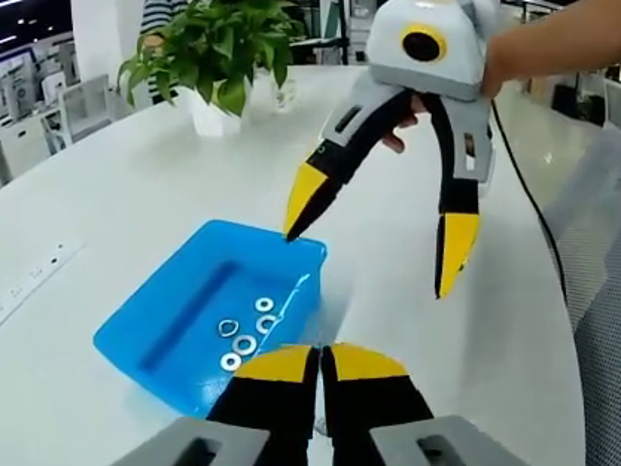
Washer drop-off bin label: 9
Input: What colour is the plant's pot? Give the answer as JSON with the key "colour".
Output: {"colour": "white"}
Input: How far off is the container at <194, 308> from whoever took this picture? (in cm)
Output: 26.8cm
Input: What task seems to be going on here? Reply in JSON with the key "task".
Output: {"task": "using grippers to move metal washers into or out of a tray"}
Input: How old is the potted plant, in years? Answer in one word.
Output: Unknown
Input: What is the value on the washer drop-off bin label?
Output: The washer drop-off bin label is 9.
